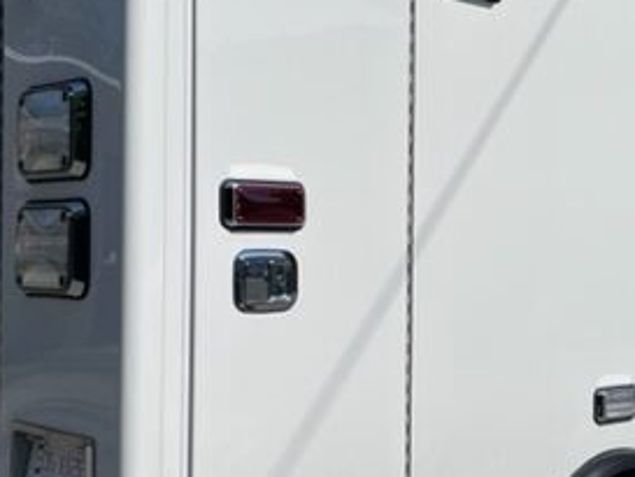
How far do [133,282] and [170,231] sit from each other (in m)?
0.14

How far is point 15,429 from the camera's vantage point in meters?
3.11

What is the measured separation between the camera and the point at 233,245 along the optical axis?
2.88 meters

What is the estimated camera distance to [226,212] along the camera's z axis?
2.86 meters

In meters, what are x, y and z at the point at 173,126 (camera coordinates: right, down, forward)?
(-0.31, -0.25, 2.78)

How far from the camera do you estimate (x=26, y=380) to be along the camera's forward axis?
3068mm

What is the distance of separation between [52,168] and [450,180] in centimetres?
108

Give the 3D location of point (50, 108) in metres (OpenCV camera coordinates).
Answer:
(-0.62, -0.30, 2.96)

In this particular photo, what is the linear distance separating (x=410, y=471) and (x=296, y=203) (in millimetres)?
813

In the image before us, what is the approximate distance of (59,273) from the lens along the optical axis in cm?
289

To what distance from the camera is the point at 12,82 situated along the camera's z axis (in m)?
3.14

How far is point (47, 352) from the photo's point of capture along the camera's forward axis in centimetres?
297

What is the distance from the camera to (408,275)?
3269 mm

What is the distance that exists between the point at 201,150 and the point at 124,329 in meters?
0.44

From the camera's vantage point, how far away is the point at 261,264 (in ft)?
9.60

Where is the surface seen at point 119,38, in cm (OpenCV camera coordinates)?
(-42, -43, 275)
